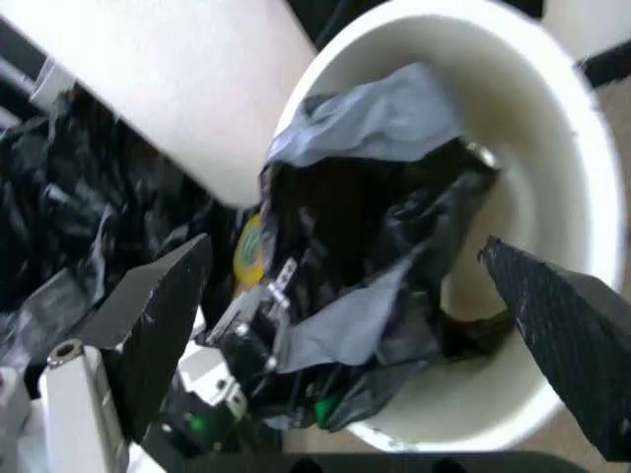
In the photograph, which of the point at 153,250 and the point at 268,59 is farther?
the point at 153,250

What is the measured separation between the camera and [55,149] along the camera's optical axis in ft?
2.267

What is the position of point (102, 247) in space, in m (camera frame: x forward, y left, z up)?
(0.663, 0.443, -0.016)

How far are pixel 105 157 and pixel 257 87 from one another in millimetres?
397

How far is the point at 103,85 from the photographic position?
0.614 m

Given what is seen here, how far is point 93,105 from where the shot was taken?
70.7cm

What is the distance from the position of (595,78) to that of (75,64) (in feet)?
2.920

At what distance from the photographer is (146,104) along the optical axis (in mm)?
638

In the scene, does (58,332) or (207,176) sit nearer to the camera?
(58,332)

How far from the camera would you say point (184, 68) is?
0.566m

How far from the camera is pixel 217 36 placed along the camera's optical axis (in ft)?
1.692

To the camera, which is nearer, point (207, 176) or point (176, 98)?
point (176, 98)

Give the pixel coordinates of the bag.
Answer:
(365, 266)

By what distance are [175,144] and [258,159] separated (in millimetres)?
189

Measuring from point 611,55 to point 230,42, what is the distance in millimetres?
582

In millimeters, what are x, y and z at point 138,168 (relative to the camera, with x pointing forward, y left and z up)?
(720, 396, 118)

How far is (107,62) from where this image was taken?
57.5 cm

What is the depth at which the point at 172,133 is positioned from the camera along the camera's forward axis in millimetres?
693
